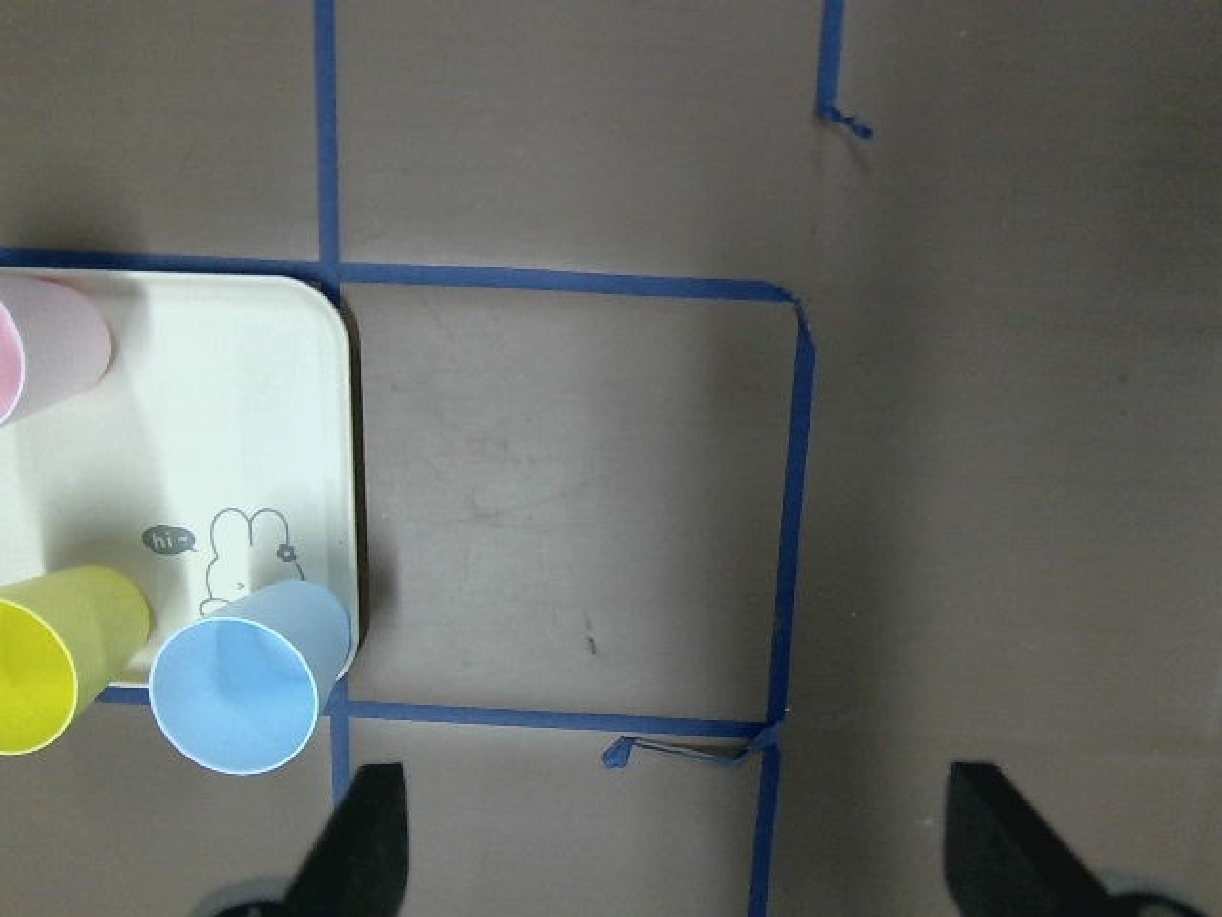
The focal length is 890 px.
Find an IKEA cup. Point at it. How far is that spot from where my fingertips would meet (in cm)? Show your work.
Where the fingertips would meet: at (684, 779), depth ≈ 16.0 cm
IKEA cup: at (52, 333), depth ≈ 39.4 cm
Forward = object depth − fingertip depth = 39.4 − 16.0 = 23.4 cm
Right of the fingertips ≈ -26.4 cm
Down from the fingertips ≈ -11.5 cm
Distance = √(forward² + right² + down²) = √(23.4² + (-26.4)² + (-11.5)²) = 37.1 cm
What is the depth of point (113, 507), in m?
0.470
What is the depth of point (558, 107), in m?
0.426
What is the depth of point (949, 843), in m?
0.144
